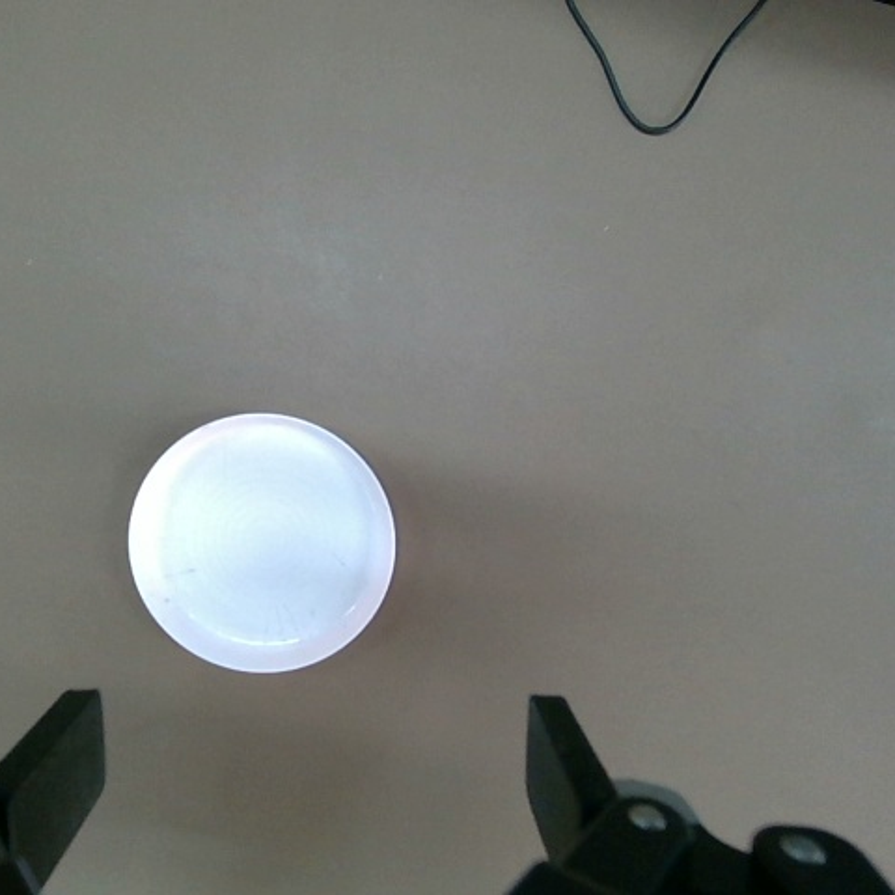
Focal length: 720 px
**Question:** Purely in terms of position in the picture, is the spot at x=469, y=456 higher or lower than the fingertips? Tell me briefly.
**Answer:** In the picture, the spot at x=469, y=456 appears higher than the fingertips.

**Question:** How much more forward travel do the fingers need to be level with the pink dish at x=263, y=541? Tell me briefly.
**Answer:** Roughly 34.8 cm.

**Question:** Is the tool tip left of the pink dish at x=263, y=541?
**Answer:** no

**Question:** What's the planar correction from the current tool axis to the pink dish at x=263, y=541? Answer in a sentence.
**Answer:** The gripper should go 6.1 cm left and 4.6 cm down.

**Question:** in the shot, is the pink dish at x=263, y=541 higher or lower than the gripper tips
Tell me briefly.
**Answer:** In the shot, the pink dish at x=263, y=541 appears higher than the gripper tips.

